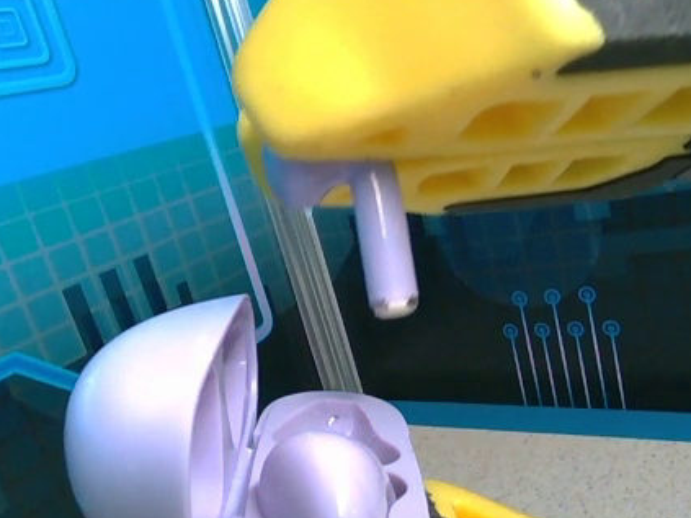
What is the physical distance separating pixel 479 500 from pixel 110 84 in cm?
66.9

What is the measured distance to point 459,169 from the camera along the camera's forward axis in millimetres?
91

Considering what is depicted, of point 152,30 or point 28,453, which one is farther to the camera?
point 152,30

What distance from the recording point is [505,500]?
1.916ft

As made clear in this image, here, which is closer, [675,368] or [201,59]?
[675,368]

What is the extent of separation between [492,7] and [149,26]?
0.719 meters

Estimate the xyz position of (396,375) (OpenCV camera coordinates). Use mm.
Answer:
(67, 155, 848)

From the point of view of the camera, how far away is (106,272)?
2.066 ft

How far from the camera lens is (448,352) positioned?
79.1 cm

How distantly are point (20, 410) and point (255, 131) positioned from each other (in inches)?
21.94

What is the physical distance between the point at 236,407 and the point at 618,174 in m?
0.073

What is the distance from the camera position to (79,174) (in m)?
0.618

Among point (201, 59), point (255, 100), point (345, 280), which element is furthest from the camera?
point (345, 280)

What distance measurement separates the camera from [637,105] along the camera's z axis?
79 millimetres

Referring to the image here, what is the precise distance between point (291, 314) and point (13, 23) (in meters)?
0.455

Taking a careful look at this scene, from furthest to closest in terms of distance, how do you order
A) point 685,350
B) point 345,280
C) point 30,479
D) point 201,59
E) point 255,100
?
point 345,280 > point 201,59 > point 685,350 > point 30,479 > point 255,100

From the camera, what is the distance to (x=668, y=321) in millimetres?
637

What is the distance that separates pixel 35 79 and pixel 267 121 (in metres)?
0.605

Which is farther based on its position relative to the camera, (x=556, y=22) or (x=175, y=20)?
(x=175, y=20)

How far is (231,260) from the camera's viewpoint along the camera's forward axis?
2.512 feet

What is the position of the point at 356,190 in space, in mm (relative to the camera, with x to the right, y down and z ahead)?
(1, -9, 83)

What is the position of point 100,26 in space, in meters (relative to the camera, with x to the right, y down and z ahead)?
(-0.253, -0.239, 0.656)

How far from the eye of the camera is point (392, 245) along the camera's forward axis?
78 millimetres
